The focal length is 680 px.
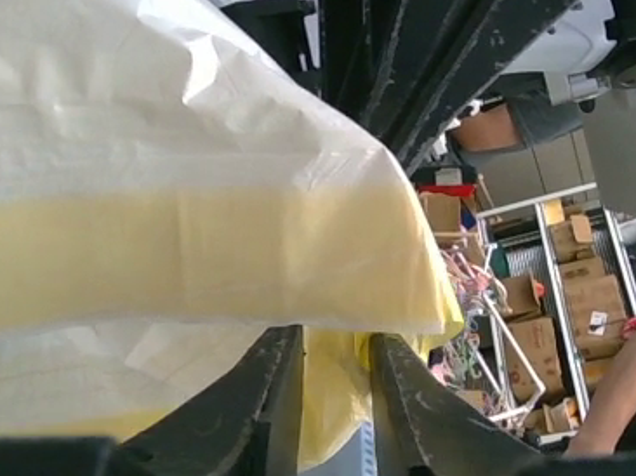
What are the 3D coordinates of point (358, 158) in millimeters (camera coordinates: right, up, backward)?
(8, 15, -130)

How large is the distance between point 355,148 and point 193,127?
3.0cm

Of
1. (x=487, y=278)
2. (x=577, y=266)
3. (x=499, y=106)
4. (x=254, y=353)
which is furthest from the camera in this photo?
(x=577, y=266)

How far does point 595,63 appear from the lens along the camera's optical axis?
1.466ft

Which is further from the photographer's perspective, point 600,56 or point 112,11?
point 600,56

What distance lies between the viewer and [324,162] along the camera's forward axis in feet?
0.423

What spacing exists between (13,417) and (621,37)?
0.412 metres

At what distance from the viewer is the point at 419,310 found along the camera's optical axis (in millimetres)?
132

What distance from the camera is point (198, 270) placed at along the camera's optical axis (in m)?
0.131

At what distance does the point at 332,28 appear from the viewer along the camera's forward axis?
183 mm

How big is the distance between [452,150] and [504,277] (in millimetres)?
2652

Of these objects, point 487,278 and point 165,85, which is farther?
point 487,278

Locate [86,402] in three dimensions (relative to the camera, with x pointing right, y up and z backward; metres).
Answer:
(-0.055, -0.039, -0.163)

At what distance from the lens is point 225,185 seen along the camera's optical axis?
0.127 metres

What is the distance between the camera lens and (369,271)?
13.2cm

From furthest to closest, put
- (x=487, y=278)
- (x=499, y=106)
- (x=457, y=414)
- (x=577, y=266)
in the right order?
(x=577, y=266) > (x=487, y=278) > (x=499, y=106) > (x=457, y=414)

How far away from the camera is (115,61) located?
0.121 metres

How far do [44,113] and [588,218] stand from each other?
430.9 centimetres

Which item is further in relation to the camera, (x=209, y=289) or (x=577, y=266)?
(x=577, y=266)

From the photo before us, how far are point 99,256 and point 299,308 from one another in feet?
0.128

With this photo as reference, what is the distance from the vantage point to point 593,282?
388.9 centimetres

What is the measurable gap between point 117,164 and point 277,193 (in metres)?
0.029

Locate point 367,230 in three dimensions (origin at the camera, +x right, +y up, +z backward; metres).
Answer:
(0.010, 0.002, -0.131)
